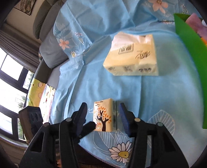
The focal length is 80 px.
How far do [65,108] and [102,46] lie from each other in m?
0.331

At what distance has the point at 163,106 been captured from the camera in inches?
4.42

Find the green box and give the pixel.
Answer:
[191, 54]

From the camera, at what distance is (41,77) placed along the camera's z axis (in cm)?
79.4

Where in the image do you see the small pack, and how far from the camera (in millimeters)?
(104, 116), 155 millimeters

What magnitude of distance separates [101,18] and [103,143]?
46.1cm

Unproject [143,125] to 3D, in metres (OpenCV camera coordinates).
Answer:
(0.040, 0.042, 0.066)

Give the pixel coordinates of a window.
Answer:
[11,77]

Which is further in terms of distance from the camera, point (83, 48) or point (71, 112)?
point (83, 48)

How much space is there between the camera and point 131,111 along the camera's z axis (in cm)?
15.0

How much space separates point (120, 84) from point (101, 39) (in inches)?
11.31

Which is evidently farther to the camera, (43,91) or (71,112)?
(43,91)

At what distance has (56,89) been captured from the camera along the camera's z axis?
16.81 inches

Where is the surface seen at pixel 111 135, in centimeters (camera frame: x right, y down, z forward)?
(1.7, 11.4, 14.9)

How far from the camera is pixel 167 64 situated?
131 mm

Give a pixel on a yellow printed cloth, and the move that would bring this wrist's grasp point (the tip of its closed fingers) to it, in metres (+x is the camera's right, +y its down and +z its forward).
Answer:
[37, 93], offset (-0.820, 0.071, 0.596)

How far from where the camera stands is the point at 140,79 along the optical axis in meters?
0.164

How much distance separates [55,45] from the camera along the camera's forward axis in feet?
1.594

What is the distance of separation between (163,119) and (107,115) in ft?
0.363

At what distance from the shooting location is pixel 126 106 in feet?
0.531

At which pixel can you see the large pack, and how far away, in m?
(131,55), 0.136 m

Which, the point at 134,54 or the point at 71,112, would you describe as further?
the point at 71,112
